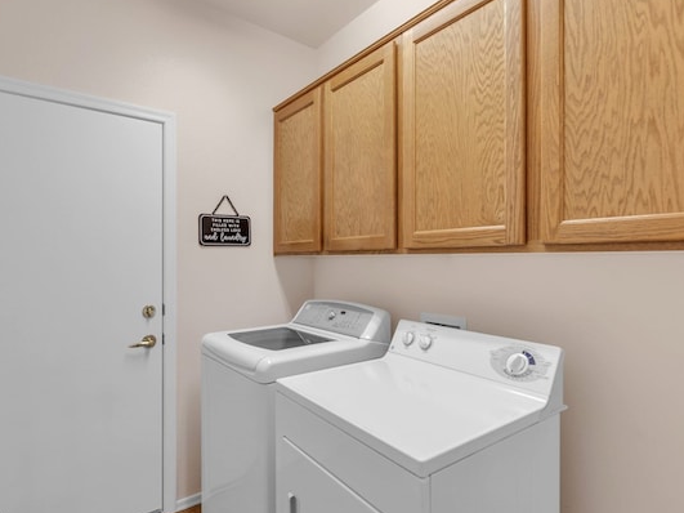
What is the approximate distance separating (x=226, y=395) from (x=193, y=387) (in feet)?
2.03

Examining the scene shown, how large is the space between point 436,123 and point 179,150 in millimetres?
1369

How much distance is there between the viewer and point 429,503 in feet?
2.55

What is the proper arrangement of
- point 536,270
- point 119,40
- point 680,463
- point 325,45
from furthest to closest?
1. point 325,45
2. point 119,40
3. point 536,270
4. point 680,463

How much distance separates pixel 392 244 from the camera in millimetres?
1487

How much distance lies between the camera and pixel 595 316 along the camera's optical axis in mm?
1220

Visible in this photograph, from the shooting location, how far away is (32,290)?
1.62 m

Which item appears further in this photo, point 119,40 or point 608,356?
point 119,40

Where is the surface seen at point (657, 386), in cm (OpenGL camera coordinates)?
(91, -37, -110)

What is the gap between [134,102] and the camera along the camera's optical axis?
1.87 m

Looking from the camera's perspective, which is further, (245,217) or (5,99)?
(245,217)

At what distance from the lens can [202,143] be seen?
2.07 m

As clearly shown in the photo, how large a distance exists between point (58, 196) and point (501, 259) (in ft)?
6.28

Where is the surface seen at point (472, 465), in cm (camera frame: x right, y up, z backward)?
(29, -47, -86)

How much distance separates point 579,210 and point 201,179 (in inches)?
70.1

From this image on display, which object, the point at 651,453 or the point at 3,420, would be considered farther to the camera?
the point at 3,420

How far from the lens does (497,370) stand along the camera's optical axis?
1210 millimetres

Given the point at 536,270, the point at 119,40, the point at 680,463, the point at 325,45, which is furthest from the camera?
the point at 325,45

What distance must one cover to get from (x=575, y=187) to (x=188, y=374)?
195 centimetres

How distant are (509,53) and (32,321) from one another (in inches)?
81.7

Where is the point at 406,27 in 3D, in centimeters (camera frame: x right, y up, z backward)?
(24, 86, -143)

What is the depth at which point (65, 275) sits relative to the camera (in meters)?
1.69

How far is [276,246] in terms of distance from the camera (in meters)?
2.28
